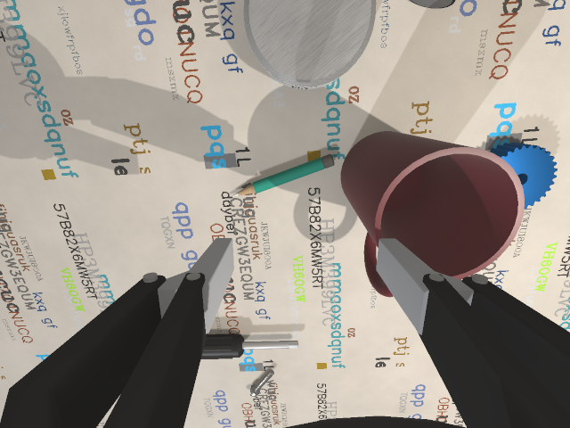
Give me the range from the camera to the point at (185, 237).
27.3 centimetres.
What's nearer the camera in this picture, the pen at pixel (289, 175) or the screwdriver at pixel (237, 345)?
The pen.
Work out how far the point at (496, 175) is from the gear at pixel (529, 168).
11.4 centimetres.
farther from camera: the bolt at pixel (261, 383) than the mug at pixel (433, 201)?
Yes.
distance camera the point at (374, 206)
14.7 centimetres.
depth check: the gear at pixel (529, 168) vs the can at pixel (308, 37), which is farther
The gear.
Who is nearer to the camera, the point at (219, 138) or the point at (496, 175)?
The point at (496, 175).
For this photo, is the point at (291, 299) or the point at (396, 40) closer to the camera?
The point at (396, 40).
